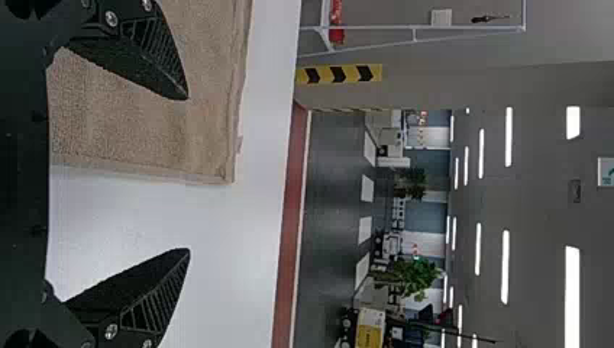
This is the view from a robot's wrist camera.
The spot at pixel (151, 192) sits 30.1 cm from the camera.
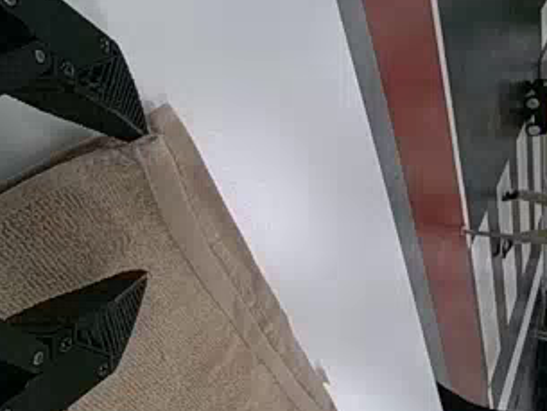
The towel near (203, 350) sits 24.8 cm from the camera.
